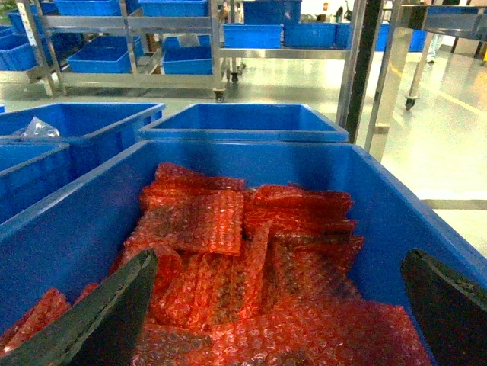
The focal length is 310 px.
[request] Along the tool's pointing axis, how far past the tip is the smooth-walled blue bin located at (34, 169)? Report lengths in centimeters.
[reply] Looks like 28.8 centimeters.
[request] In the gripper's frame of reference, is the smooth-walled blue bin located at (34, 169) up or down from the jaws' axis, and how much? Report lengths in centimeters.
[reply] It's 11.3 centimeters down.
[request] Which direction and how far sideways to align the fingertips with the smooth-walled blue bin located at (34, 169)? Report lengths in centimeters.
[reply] That's 30.3 centimeters to the left.
